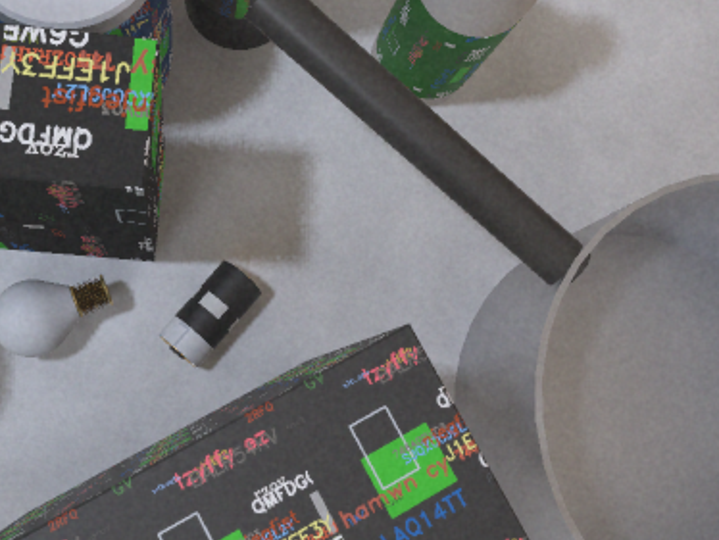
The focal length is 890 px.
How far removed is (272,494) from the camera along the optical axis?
24.4 centimetres

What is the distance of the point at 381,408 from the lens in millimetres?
254

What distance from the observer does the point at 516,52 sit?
1.693 ft

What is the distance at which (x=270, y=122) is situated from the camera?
48.1 cm

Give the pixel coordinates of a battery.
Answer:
[210, 314]

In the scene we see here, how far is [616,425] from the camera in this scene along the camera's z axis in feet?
1.605

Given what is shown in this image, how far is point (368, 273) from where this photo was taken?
0.479 m
